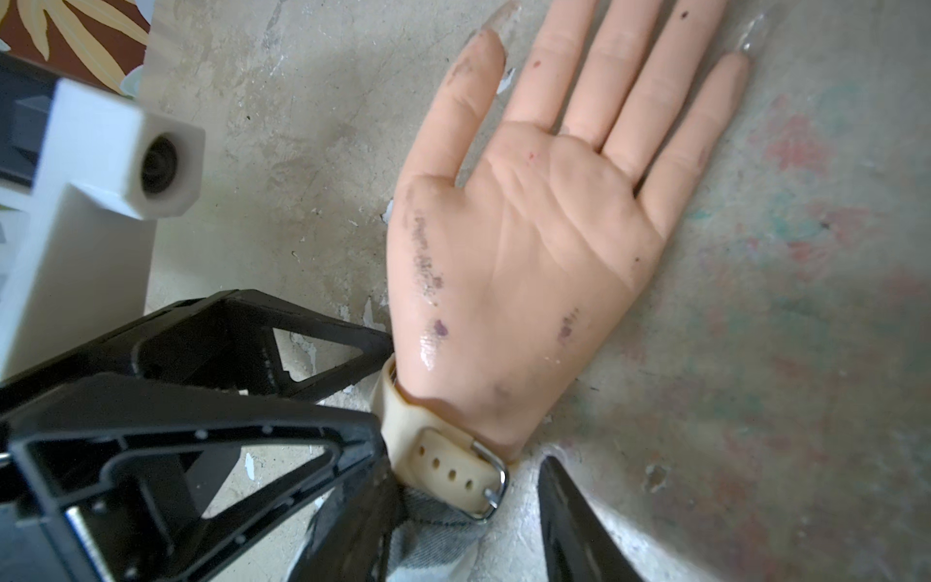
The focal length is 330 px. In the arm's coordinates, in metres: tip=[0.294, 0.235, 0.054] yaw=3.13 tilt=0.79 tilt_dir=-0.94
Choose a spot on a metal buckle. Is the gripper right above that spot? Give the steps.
Metal buckle: at (492, 495)
Spot straight below the gripper: (470, 473)
Gap right in the picture ~ 0.004 m
Gap up in the picture ~ -0.008 m
Picture right, in the arm's axes = (cos(yaw), sin(yaw)) = (cos(3.13), sin(3.13)) = (-1.000, 0.012)
Picture up, in the arm's axes = (-sin(yaw), cos(yaw)) = (-0.012, -1.000)
Move = gap right * picture right + gap up * picture up = 0.004 * (-1.000, 0.012) + (-0.008) * (-0.012, -1.000) = (-0.004, 0.008) m
New position = tip + move = (0.294, 0.235) + (-0.004, 0.008) = (0.290, 0.243) m
Distance to move = sqrt((-0.004)**2 + 0.008**2) = 0.009 m
Lined up (within 0.02 m)? 0.009 < 0.02, so yes
